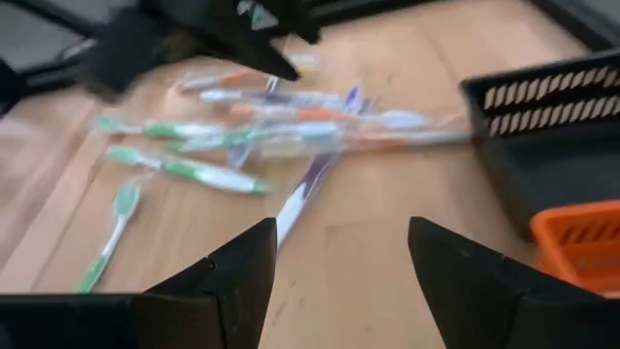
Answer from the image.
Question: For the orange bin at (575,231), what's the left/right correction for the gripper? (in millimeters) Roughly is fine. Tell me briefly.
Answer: About 109 mm right, I think.

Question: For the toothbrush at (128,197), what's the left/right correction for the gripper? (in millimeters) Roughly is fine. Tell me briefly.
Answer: About 177 mm left, I think.

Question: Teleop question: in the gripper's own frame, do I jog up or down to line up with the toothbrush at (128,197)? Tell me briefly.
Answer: It's down in the gripper's frame.

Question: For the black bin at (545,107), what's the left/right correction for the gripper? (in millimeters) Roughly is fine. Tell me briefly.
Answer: About 153 mm right, I think.

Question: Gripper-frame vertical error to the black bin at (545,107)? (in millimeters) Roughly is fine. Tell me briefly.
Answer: Nudge it 25 mm up.

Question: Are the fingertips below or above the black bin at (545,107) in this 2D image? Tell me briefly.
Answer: In the 2D image, the fingertips are below the black bin at (545,107).

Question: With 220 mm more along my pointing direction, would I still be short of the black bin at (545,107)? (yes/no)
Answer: no

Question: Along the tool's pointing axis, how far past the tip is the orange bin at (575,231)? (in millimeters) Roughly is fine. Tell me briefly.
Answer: That'd be 27 mm.

